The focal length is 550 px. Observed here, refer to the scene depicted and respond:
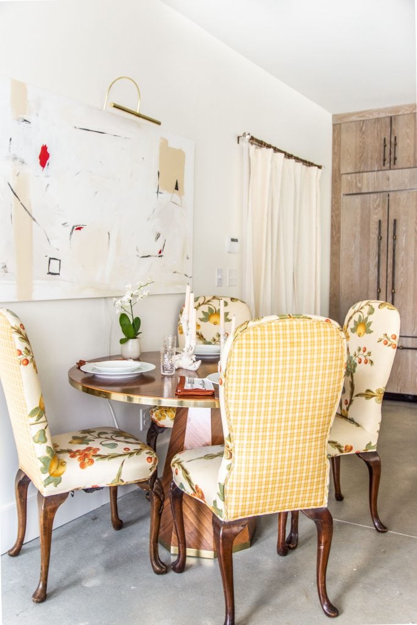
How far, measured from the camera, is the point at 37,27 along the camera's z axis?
237cm

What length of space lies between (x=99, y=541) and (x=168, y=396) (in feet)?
2.95

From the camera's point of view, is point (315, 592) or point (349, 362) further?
point (349, 362)

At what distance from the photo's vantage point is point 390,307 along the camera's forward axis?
254cm

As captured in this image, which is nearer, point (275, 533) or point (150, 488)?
point (150, 488)

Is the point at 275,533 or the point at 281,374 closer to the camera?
the point at 281,374

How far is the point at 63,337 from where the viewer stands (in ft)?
8.50

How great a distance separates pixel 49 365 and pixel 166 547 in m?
0.95

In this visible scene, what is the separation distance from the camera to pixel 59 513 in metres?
2.55

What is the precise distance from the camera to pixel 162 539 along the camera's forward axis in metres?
2.38

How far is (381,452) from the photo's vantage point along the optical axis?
144 inches

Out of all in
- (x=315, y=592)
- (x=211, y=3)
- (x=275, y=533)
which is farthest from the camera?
(x=211, y=3)

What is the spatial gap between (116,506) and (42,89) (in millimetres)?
1902

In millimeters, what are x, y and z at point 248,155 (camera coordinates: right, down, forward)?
(280, -1109, 3914)

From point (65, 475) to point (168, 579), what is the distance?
1.89ft

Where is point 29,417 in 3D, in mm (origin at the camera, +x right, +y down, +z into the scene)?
(-619, 362, 1920)

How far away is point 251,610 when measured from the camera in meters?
1.92

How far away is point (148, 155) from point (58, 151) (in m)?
0.63

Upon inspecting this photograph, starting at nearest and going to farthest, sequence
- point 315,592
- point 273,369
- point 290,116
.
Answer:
point 273,369
point 315,592
point 290,116

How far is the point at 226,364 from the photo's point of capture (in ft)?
5.32

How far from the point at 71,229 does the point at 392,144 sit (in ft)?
11.4

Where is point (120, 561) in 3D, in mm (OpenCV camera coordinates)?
(-353, 1001, 2227)

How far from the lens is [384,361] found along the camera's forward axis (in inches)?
97.8
